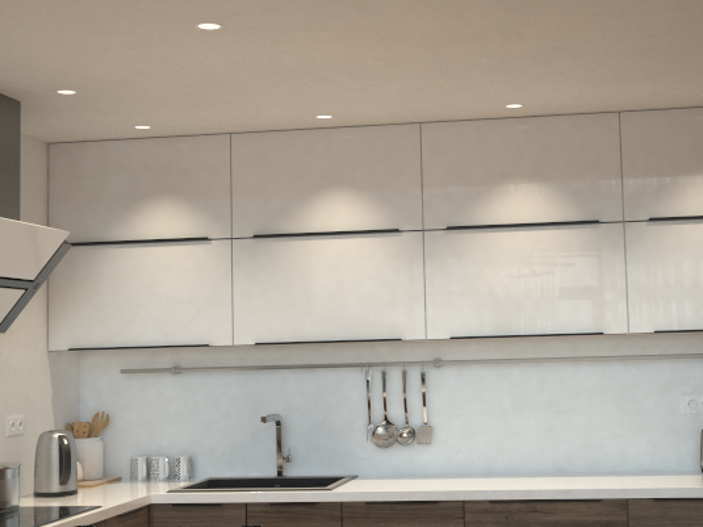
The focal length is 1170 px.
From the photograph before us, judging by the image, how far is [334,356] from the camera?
213 inches

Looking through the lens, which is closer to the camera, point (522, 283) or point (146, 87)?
point (146, 87)

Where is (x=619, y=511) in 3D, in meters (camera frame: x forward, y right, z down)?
(4.51, 1.05, 0.97)

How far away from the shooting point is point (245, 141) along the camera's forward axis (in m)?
5.24

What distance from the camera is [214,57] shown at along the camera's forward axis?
3.92m

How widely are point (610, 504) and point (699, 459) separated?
712 millimetres

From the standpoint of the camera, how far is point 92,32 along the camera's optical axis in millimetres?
3610

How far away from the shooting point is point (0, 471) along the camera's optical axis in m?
4.39

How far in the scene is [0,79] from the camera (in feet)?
13.8

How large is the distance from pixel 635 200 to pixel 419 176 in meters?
0.93

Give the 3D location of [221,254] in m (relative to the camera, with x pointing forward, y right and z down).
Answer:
(5.23, -0.57, -0.04)

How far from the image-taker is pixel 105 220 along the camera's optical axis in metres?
5.36

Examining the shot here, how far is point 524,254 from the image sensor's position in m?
4.93

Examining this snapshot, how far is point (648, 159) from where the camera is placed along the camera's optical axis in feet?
15.9

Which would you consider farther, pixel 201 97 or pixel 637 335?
pixel 637 335

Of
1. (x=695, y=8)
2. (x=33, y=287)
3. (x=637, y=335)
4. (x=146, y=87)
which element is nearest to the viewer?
(x=695, y=8)

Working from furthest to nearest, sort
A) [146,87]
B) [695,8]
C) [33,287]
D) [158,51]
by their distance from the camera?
1. [33,287]
2. [146,87]
3. [158,51]
4. [695,8]

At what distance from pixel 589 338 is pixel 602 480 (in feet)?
2.21

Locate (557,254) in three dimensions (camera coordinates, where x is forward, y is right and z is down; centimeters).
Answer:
(490, 88, -4)

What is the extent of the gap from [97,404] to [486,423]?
1851 mm

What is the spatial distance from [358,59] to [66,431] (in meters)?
2.13

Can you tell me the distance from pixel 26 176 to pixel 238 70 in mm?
1565

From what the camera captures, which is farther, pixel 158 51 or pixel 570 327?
pixel 570 327
